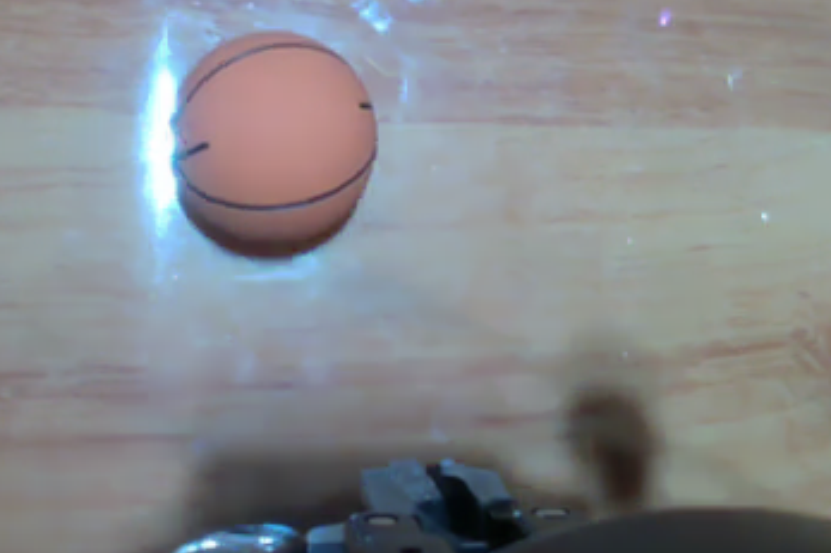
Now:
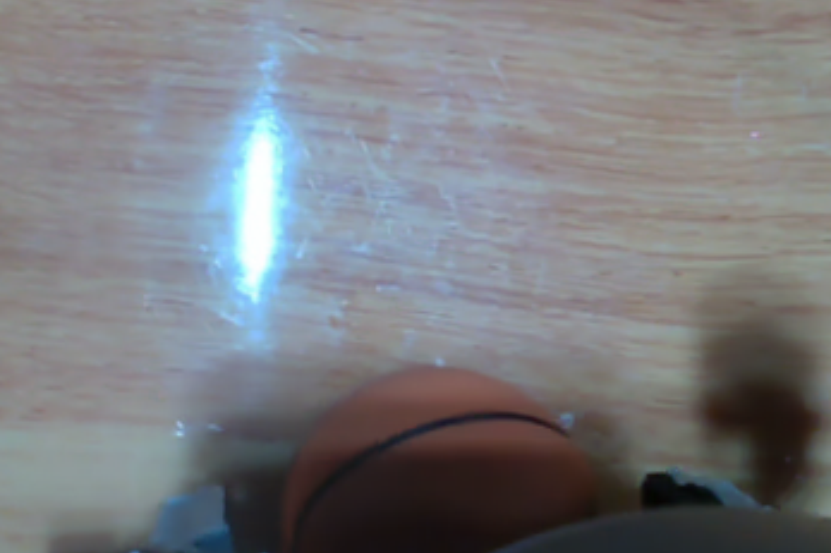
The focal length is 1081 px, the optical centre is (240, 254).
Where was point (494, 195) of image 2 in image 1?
out of view
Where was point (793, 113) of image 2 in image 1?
out of view
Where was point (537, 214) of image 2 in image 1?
out of view
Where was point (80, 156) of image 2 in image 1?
out of view
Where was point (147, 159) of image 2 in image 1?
out of view
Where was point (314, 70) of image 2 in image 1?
out of view
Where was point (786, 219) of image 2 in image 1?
out of view
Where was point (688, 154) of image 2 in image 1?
out of view
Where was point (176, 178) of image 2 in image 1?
out of view
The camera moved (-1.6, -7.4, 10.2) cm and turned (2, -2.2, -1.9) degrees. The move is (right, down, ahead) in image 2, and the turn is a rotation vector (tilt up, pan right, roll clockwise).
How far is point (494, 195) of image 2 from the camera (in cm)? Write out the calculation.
Match in image 1: out of view, so can't triangulate
Depth by eye ≈ 24.4 cm
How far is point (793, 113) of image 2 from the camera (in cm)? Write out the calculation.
Match in image 1: out of view, so can't triangulate
Depth by eye ≈ 24.4 cm
